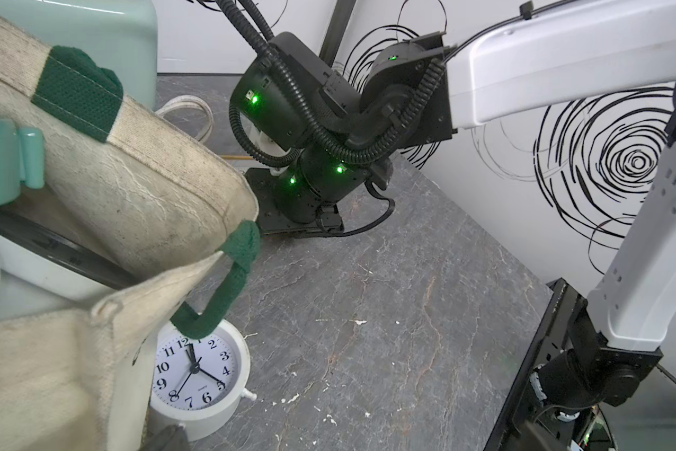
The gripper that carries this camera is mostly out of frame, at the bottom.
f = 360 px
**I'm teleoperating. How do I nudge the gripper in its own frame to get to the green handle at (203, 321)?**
88 mm left / 49 mm down / 103 mm forward

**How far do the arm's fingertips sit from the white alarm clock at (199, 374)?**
About 240 mm

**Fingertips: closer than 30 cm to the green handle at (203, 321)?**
Yes

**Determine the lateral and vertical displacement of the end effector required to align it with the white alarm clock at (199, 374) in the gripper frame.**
126 mm left / 138 mm down

